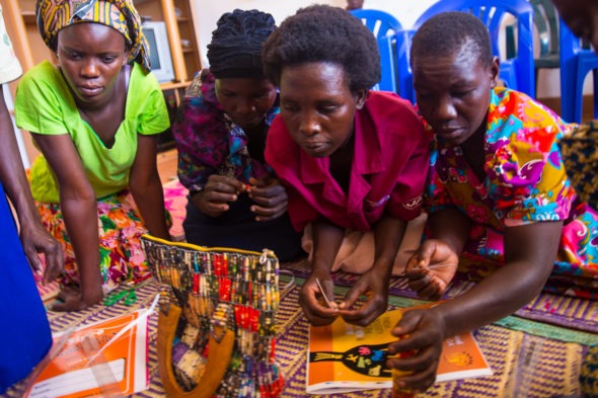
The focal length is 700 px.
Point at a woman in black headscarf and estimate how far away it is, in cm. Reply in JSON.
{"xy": [233, 145], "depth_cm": 190.4}
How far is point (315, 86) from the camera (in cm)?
149.8
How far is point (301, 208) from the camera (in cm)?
182.6
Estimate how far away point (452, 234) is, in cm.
173.3
